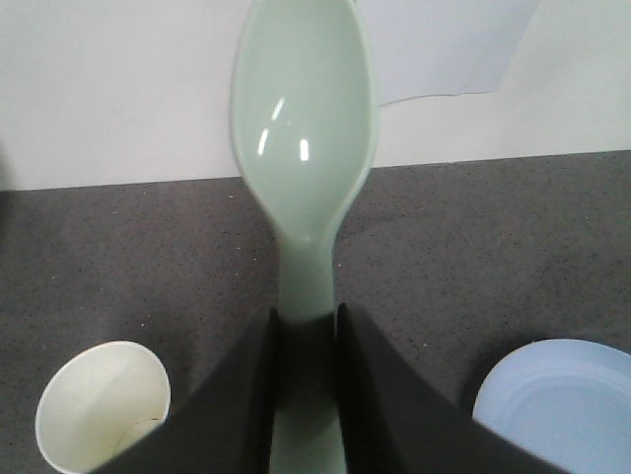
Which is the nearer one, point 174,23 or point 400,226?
point 174,23

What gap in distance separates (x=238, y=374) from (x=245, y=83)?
0.229ft

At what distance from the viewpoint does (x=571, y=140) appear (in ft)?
2.178

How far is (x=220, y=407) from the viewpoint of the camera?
0.245ft

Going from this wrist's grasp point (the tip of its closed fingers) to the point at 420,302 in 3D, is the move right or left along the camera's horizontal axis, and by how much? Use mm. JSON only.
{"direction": "right", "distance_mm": 124}

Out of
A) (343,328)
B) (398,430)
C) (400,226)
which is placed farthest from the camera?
(400,226)

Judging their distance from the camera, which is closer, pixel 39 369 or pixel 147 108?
pixel 39 369

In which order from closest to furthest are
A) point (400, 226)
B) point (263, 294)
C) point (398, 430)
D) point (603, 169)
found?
point (398, 430)
point (263, 294)
point (400, 226)
point (603, 169)

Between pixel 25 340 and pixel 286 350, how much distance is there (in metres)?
0.495

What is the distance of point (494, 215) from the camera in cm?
60.8

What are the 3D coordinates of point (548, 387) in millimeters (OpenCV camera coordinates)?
(225, 160, 454)

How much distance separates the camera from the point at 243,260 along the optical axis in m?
0.555

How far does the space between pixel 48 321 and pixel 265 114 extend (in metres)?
0.497

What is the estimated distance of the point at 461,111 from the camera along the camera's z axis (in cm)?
60.7

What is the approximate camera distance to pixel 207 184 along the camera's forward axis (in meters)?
0.627

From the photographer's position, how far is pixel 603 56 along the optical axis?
22.38 inches

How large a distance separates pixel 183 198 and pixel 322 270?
0.523 m

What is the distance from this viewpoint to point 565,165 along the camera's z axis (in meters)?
0.669

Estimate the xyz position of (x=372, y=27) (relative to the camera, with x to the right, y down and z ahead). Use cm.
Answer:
(6.6, -18.8, 48.9)

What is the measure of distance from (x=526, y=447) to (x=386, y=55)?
1.304 feet

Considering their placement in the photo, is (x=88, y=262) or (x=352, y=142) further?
(x=88, y=262)

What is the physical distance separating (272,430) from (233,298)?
43.3cm

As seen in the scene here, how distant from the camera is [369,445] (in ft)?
0.245

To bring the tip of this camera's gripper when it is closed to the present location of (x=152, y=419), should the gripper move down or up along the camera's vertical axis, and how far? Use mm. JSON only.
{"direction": "down", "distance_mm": 138}

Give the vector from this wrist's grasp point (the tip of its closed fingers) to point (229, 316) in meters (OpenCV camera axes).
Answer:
(-0.081, 0.077, 0.389)

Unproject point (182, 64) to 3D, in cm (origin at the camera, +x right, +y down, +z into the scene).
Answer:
(-13.0, -15.8, 51.4)

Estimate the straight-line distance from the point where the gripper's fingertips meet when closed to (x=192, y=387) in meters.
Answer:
0.381
